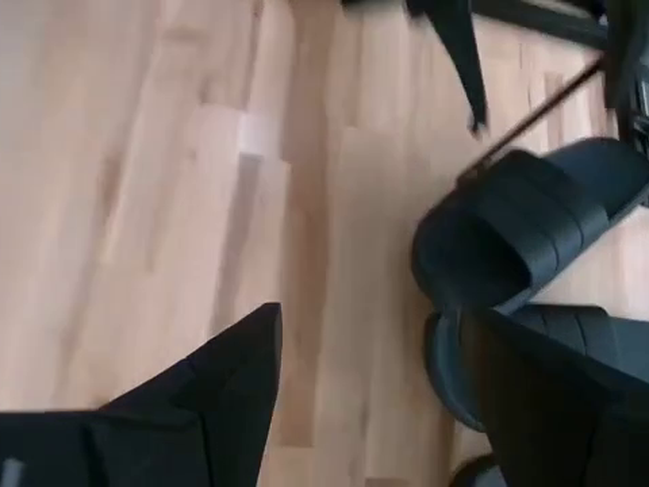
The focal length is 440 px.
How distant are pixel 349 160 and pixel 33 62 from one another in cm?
27.5

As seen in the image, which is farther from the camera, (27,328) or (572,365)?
(27,328)

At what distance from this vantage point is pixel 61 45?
37.1 cm

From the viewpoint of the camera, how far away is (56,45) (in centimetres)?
37.0

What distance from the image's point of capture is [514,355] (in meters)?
0.078

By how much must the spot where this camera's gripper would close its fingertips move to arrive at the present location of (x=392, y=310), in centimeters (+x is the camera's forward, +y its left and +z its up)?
(26.4, -4.5, -3.8)

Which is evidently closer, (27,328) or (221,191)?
(27,328)

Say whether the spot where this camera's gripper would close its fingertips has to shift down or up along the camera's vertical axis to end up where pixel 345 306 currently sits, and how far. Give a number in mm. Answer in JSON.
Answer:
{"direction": "down", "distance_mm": 34}

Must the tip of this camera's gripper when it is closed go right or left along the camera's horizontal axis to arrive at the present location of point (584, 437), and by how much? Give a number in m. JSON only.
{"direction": "right", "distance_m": 0.024}

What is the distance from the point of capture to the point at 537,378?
0.233 feet

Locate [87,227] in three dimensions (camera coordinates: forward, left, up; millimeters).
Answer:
(338, 181, 12)

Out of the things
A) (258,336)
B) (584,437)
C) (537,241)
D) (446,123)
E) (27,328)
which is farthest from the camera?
(446,123)

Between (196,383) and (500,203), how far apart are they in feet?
0.899

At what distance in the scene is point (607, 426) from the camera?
56mm

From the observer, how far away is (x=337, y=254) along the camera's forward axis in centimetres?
37.5

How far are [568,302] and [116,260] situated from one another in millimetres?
364

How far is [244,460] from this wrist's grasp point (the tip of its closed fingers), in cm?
4.7

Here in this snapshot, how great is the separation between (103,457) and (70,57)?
0.423m

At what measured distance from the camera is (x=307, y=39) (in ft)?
1.398

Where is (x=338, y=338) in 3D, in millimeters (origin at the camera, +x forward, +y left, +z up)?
(356, -12, -77)

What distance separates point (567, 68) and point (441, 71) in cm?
16.3

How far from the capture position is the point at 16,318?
31.1 centimetres

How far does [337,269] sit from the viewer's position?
0.372m

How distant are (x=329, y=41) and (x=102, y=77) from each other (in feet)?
0.689

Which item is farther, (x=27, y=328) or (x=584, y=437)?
(x=27, y=328)

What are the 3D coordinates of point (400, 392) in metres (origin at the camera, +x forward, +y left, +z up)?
(0.355, -0.063, -0.122)

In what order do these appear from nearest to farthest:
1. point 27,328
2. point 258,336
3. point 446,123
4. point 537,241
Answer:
point 258,336
point 537,241
point 27,328
point 446,123
